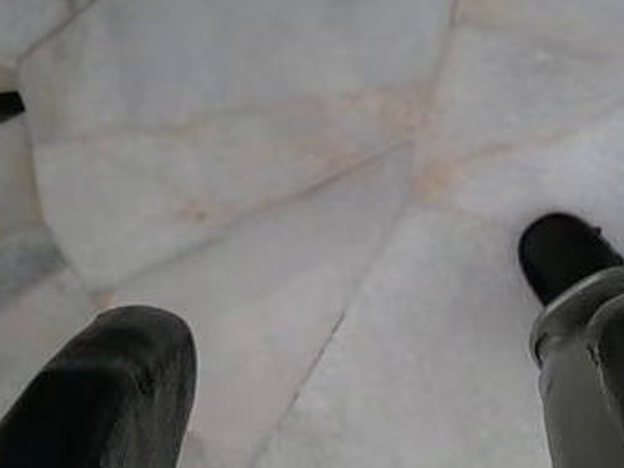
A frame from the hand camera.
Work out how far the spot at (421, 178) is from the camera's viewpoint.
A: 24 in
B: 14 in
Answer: A
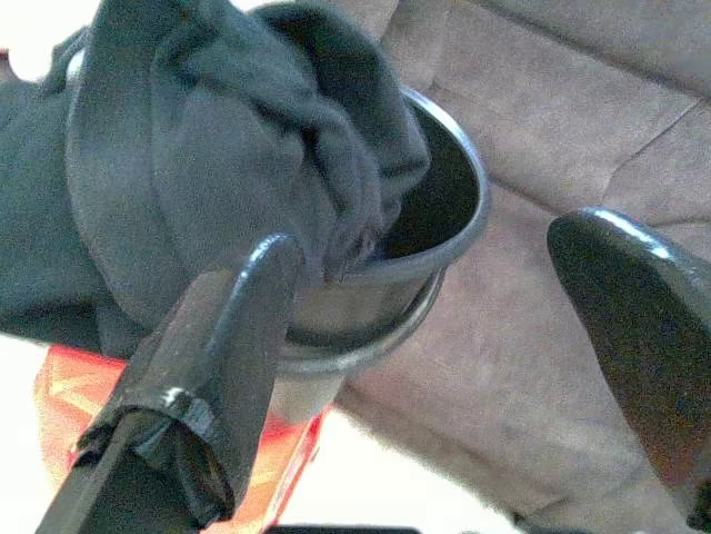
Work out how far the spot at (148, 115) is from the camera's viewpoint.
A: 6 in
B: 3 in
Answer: A
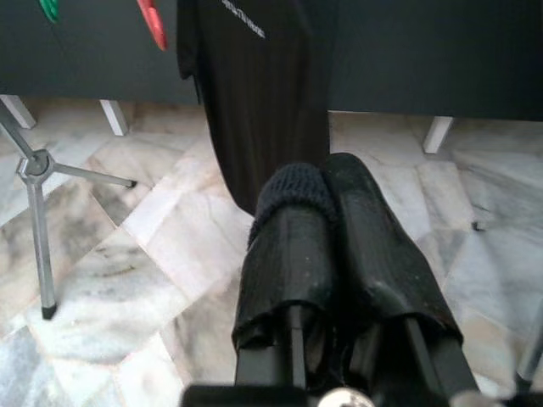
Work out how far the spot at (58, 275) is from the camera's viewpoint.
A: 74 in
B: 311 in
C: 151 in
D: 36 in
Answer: D
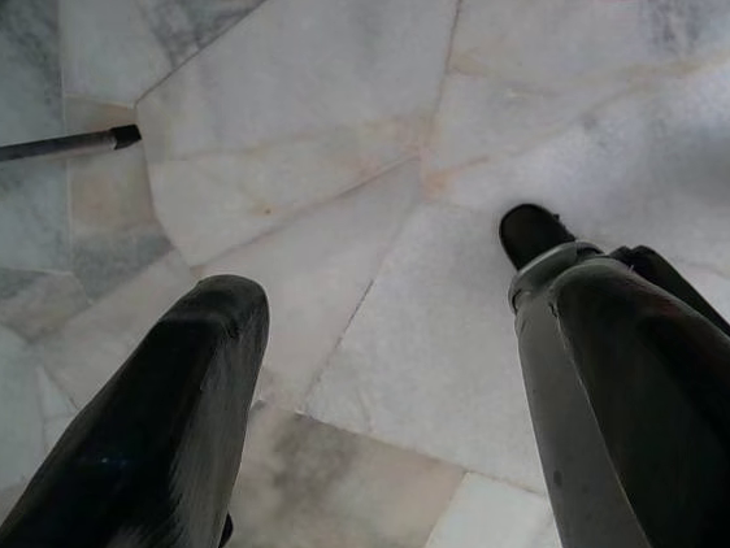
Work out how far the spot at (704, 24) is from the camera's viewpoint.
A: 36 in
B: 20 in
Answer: B
